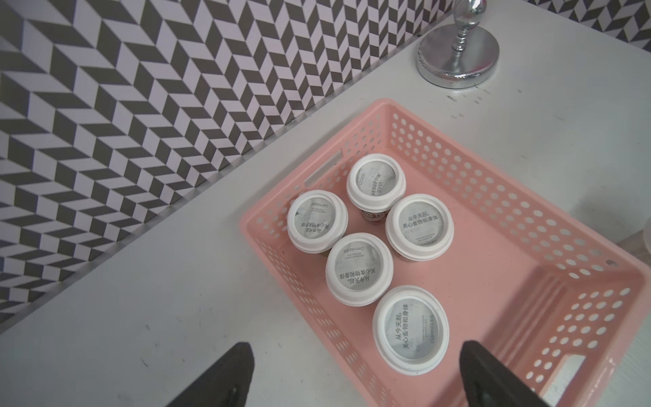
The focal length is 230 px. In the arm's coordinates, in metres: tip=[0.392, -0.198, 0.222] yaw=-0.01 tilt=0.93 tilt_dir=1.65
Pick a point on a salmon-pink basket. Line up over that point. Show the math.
Salmon-pink basket: pixel (539, 290)
Spot straight below the gripper: (364, 338)
Offset right in the image ≈ 0.213 m
Offset up in the image ≈ 0.049 m
Image right, in the arm's axes = (cos(yaw), sin(yaw)) = (cos(-0.01), sin(-0.01)) = (1.000, -0.010)
Image up, in the arm's axes = (-sin(yaw), cos(yaw)) = (0.010, 1.000)
Move = offset right · image right + offset up · image up = 0.213 · (1.000, -0.010) + 0.049 · (0.010, 1.000) = (0.213, 0.047) m
Goal = tip + move = (0.392, -0.198) + (0.213, 0.047) = (0.605, -0.151) m
Length of the move = √(0.213² + 0.047²) = 0.218 m
Lined up to begin with (within 0.02 m)? 0.218 ≥ 0.02, so no
